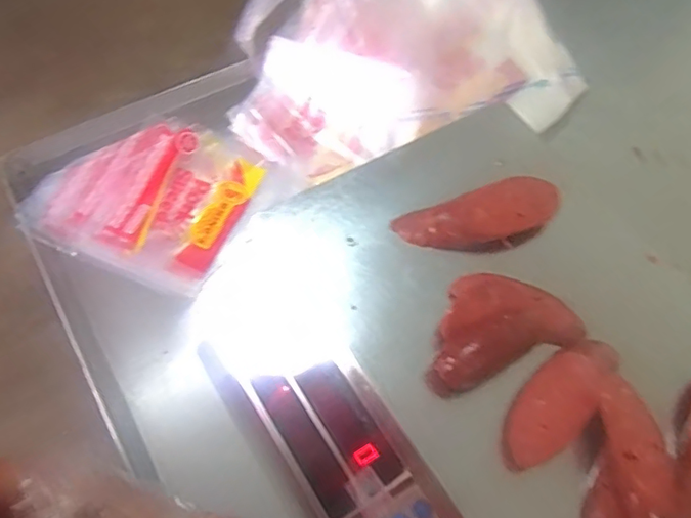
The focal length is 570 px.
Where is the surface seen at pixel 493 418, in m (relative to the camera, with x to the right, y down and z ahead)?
(0.098, 0.106, 0.383)

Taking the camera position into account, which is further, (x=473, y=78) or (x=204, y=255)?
(x=473, y=78)

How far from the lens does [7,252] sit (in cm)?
145.6

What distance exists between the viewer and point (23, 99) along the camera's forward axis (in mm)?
1720

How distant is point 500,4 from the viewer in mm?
651

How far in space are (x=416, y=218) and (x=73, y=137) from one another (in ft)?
1.247

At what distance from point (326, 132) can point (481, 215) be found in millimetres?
245

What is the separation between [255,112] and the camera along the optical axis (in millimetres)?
585

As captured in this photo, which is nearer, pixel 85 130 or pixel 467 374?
pixel 467 374

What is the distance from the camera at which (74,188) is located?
1.777ft

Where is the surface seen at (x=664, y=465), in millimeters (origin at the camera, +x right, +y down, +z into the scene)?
(186, 120, 341)

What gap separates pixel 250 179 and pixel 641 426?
394 millimetres

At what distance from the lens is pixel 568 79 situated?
0.662m

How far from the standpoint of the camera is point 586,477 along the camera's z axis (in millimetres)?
355

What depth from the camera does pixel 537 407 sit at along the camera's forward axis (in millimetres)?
364

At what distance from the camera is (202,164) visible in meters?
0.567

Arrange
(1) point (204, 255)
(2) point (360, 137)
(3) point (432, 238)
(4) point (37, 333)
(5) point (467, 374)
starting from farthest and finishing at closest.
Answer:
(4) point (37, 333), (2) point (360, 137), (1) point (204, 255), (3) point (432, 238), (5) point (467, 374)

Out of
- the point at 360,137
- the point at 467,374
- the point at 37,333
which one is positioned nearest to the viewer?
the point at 467,374

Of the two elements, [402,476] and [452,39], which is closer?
[402,476]

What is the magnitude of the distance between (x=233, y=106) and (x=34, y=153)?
0.208 meters

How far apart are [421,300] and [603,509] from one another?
16.9 centimetres

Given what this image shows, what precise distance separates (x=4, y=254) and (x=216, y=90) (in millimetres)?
1118

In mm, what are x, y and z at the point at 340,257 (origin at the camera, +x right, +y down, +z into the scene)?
(-4, -1, 424)
